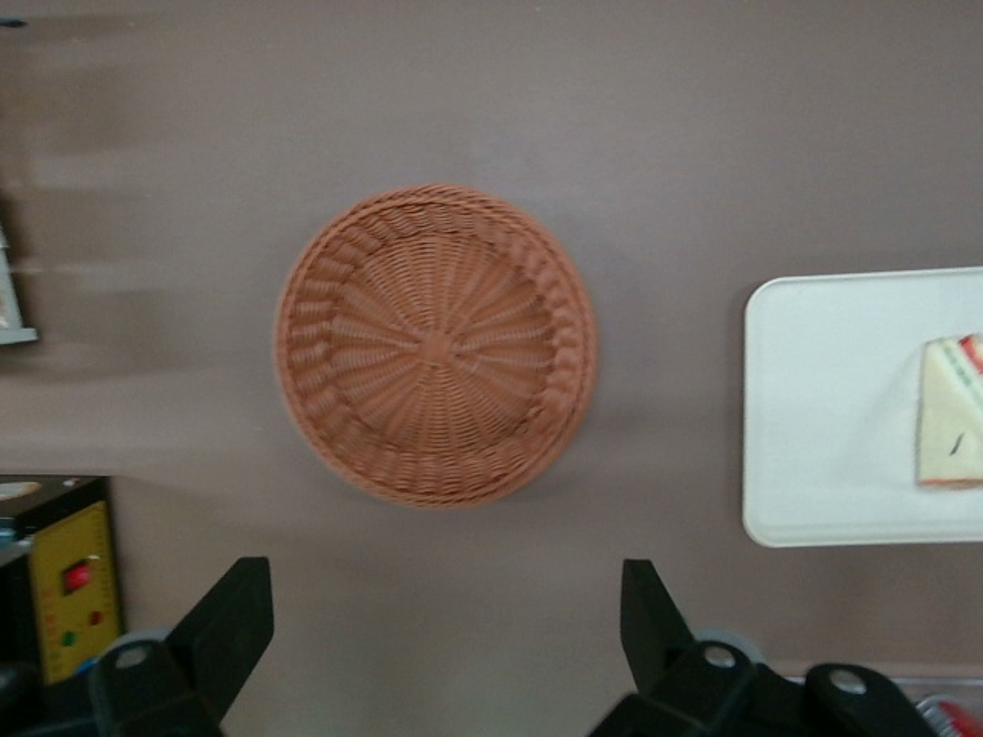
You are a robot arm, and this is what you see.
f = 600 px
Q1. Measure how far the empty basket at pixel <436, 343> sits above or below the gripper's centerline in the wrist view. (in m) Number only. Positive means up.
A1. 0.015

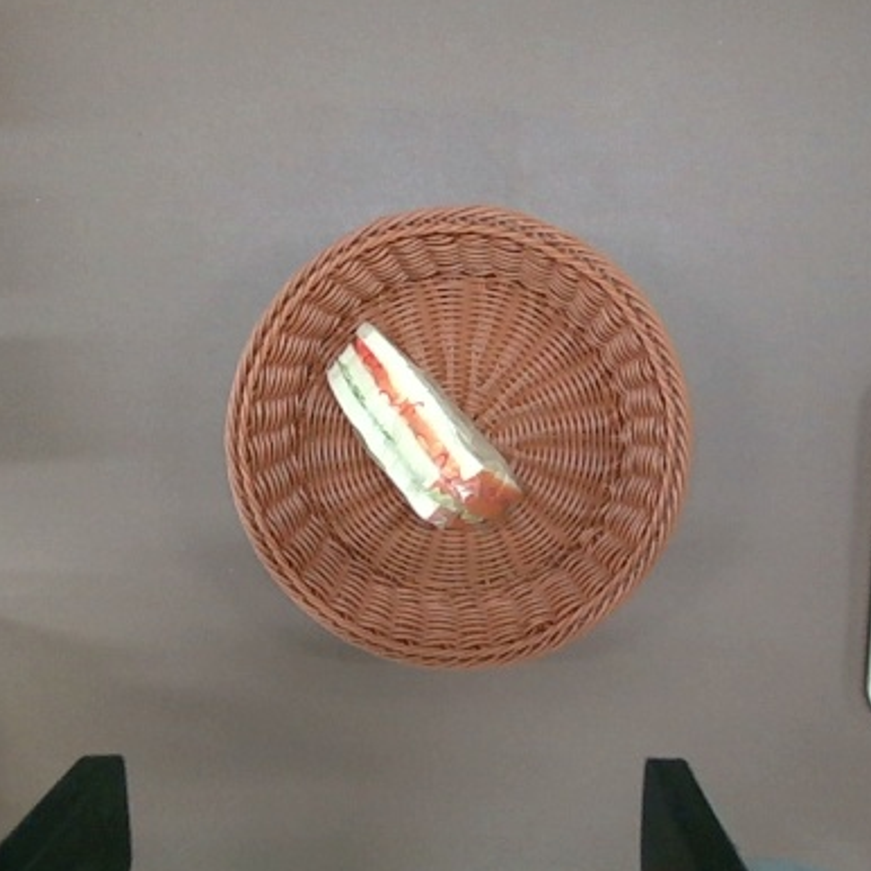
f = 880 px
Q2. Measure how far the sandwich at pixel <418, 427> sits above or below the gripper's centerline in the wrist view. (in m) Number only. Positive means up.
A2. 0.031

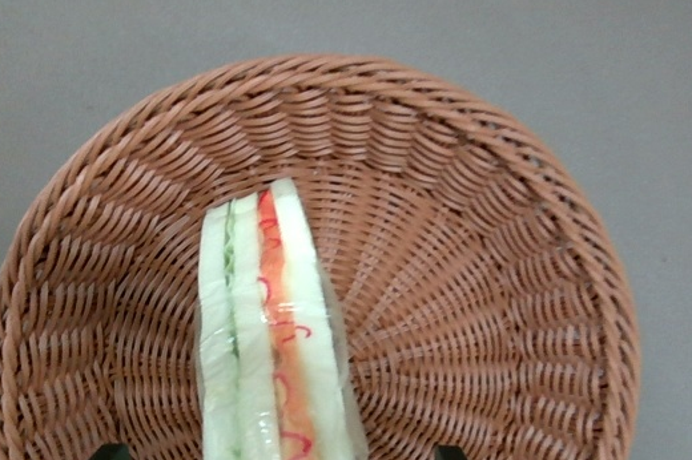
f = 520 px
Q3. Measure how far the sandwich at pixel <274, 362> sits above or below the gripper's centerline in the wrist view. (in m) Number only. Positive means up.
A3. 0.023

